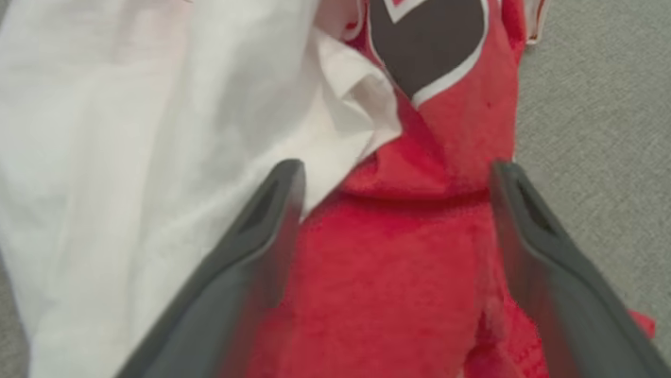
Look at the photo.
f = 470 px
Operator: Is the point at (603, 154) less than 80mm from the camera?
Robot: no
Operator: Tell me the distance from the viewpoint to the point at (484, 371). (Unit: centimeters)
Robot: 10.9
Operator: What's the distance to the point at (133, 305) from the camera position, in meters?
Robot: 0.093
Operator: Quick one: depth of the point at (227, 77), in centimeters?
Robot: 8.8
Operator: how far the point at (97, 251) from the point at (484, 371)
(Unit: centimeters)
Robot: 8.9
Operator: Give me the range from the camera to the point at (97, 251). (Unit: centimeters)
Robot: 9.9
